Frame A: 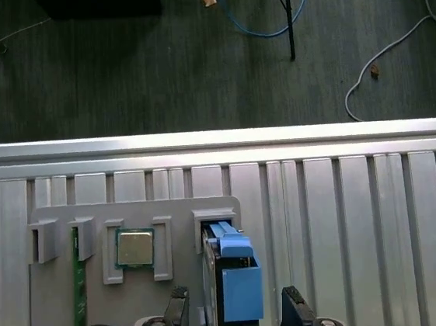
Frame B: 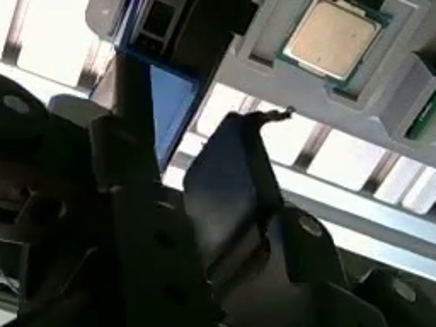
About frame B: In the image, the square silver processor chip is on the right.
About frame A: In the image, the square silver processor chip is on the left.
